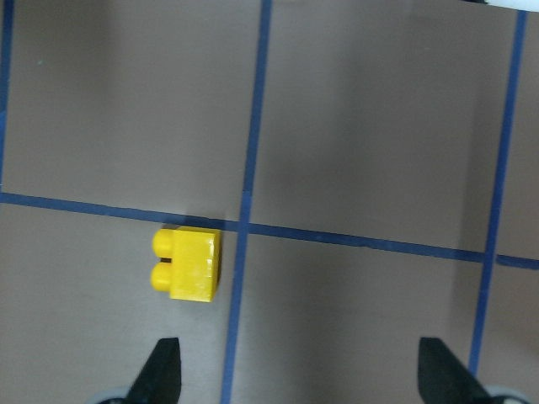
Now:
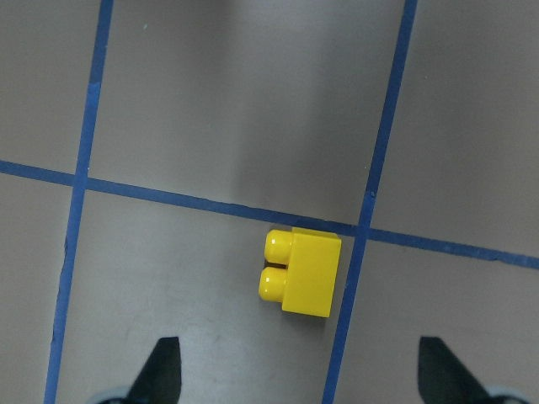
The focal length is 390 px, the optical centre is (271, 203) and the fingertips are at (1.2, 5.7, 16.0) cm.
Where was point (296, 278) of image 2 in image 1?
[180, 270]
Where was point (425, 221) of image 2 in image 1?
[298, 215]
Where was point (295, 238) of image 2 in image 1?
[175, 236]
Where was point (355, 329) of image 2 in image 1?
[245, 313]
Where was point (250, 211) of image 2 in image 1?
[143, 214]
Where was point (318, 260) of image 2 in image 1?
[197, 254]
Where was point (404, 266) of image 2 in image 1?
[283, 255]
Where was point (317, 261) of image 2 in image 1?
[195, 255]
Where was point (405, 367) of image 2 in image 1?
[291, 345]
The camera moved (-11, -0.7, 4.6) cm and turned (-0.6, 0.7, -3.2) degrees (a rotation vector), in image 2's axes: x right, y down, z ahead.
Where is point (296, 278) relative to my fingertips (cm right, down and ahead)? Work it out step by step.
Match in image 1: (180, 270)
Lens distortion: small
Corrected for the turn = (180, 270) rotated by (0.6, -0.7, 3.2) degrees = (172, 261)
Parallax in x = 172 - 296 = -124 px
Pixels from centre = 172 - 271 = -99 px
Depth = (focal length * move right - pixels from centre * move ahead) / parallax = (390 * (-11) - (-99) * 4.6) / (-124) = (-4290 - (-455.4)) / (-124) = -3834.6 / (-124) = 30.9 cm
Right of the camera = (x - centre x) * depth / focal length = (296 - 271) * 30.9 / 390 = 2.0 cm
Down from the camera = (y - centre y) * depth / focal length = (278 - 203) * 30.9 / 390 = 5.9 cm
Offset = (right, down, depth) - fingertips = (2.0, 5.9, 30.9) - (1.2, 5.7, 16.0) = (0.8, 0.2, 14.9) cm
If I closed now, would that point be between the fingertips? no
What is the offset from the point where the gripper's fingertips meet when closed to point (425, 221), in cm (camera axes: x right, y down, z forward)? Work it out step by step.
Match in image 1: (298, 215)
Lens distortion: small
Corrected for the turn = (298, 215) rotated by (0.6, -0.7, 3.2) degrees = (293, 212)
Parallax in x = 293 - 425 = -132 px
Pixels from centre = 293 - 271 = 22 px
Depth = (focal length * move right - pixels from centre * move ahead) / parallax = (390 * (-11) - 22 * 4.6) / (-132) = (-4290 - 101.2) / (-132) = -4391.2 / (-132) = 33.3 cm
Right of the camera = (x - centre x) * depth / focal length = (425 - 271) * 33.3 / 390 = 13.1 cm
Down from the camera = (y - centre y) * depth / focal length = (221 - 203) * 33.3 / 390 = 1.5 cm
Offset = (right, down, depth) - fingertips = (13.1, 1.5, 33.3) - (1.2, 5.7, 16.0) = (11.9, -4.2, 17.3) cm
If I closed now, would that point be between the fingertips? no
